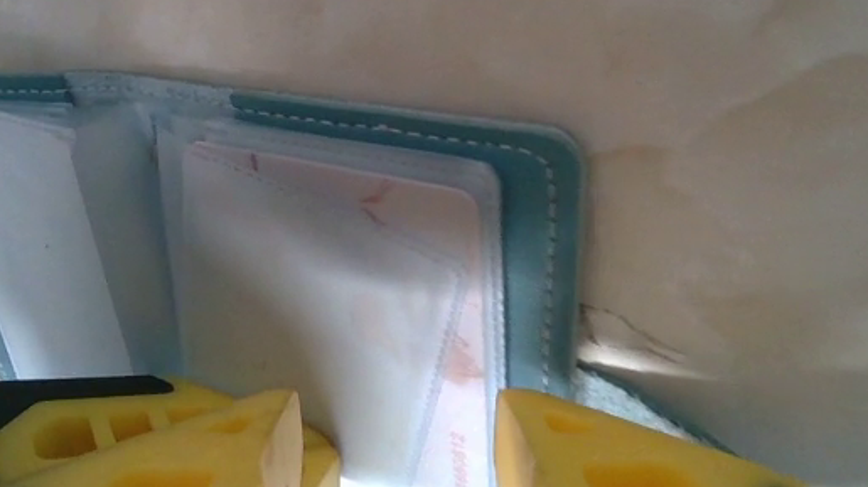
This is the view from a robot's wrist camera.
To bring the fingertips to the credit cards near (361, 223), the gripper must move 6 mm to the left, 20 mm up and 20 mm forward.
